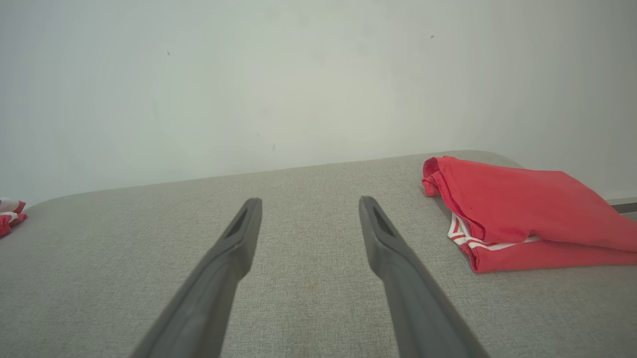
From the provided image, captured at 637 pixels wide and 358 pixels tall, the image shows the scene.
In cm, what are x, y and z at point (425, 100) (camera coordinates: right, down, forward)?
(24.5, -22.5, 56.1)

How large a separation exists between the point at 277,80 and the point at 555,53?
610mm

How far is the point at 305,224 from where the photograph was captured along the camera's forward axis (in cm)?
31.0

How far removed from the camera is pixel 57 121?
599 mm

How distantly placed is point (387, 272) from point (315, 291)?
0.164 m

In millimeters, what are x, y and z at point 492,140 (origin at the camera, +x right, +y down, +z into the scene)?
(433, -142, 601)

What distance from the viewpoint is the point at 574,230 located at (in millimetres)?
223

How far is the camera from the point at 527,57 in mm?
508

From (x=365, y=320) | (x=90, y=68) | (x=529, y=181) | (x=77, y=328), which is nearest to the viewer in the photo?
(x=365, y=320)

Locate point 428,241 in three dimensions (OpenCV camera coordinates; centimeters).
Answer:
(11.9, 4.8, 26.4)

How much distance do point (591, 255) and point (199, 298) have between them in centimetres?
32.9

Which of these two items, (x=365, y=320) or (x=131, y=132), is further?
(x=131, y=132)

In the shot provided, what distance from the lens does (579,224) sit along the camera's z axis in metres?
0.229

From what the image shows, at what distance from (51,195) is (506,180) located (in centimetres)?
113.2

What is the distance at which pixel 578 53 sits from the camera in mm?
496

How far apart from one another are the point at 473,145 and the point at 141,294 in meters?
0.716

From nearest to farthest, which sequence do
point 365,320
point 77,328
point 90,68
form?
point 365,320 < point 77,328 < point 90,68

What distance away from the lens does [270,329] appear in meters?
0.206

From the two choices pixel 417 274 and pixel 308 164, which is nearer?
pixel 417 274

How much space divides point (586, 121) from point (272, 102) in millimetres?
765

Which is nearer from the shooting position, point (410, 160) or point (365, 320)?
point (365, 320)

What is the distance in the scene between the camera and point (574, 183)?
308 mm

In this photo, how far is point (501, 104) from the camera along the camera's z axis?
55.9 cm
